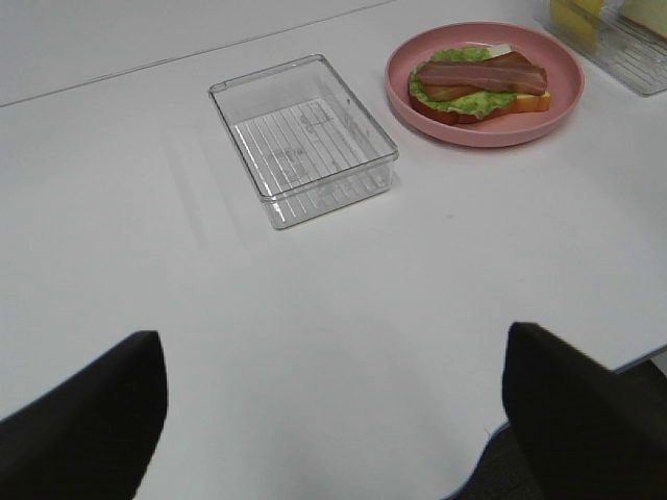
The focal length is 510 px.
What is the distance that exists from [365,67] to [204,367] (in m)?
0.42

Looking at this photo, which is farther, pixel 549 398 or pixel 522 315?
pixel 522 315

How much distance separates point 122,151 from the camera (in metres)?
0.57

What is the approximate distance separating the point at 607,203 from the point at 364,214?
0.723 ft

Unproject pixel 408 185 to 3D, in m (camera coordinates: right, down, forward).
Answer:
(0.075, -0.040, 0.504)

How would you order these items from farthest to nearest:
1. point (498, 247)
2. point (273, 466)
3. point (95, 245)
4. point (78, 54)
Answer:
point (78, 54)
point (95, 245)
point (498, 247)
point (273, 466)

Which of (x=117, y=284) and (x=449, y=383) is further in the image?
(x=117, y=284)

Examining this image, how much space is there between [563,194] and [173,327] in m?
0.37

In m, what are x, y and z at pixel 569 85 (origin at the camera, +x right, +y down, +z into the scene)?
(0.255, -0.152, 0.557)

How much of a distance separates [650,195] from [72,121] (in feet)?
2.03

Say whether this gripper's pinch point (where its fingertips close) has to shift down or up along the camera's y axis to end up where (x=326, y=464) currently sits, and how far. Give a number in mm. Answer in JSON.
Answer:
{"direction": "down", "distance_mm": 124}

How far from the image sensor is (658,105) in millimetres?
557

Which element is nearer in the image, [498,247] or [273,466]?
[273,466]

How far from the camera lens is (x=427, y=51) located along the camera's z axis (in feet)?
2.07

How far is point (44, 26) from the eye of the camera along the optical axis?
766 mm

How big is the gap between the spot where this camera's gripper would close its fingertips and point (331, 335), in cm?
28.6

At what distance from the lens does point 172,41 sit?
71.6 cm

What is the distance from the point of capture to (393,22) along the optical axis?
0.71m

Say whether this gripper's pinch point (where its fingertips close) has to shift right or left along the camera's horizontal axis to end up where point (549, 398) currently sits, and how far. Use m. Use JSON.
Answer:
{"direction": "right", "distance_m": 0.042}

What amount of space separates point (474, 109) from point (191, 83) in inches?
13.64

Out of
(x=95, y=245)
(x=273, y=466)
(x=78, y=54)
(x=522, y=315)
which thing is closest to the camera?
(x=273, y=466)

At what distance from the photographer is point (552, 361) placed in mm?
98

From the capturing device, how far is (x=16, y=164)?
0.56 meters

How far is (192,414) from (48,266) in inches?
8.19

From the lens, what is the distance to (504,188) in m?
0.49

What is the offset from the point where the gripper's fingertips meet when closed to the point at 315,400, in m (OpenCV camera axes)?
(-0.012, 0.092, 0.248)

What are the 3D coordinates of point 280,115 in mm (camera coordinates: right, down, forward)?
(-58, -129, 590)
